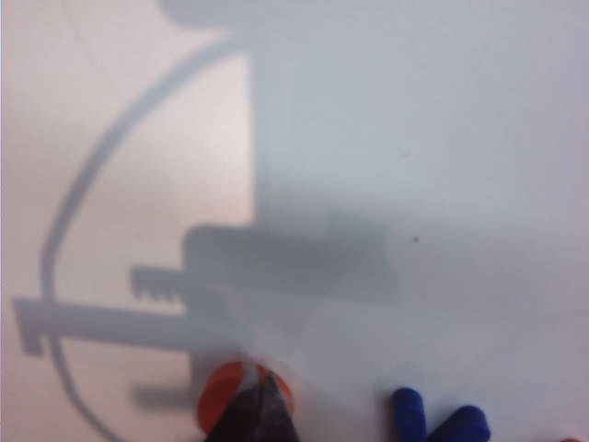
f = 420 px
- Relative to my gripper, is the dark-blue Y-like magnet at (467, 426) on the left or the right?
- Right.
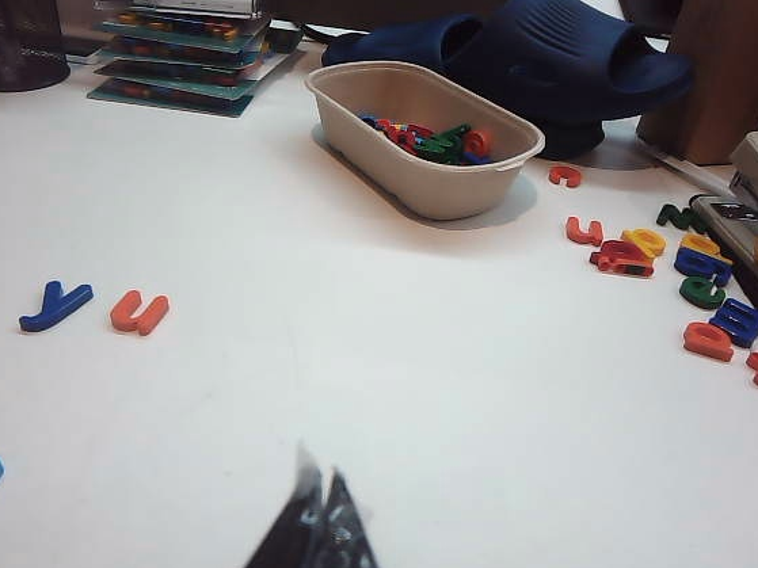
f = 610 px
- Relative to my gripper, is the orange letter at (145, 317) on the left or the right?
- Left.
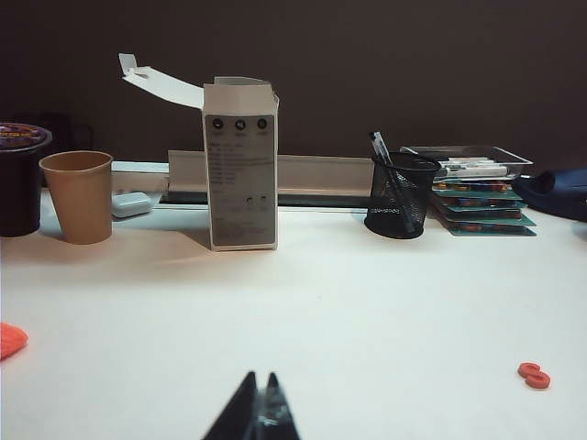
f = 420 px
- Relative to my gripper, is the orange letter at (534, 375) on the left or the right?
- Right.
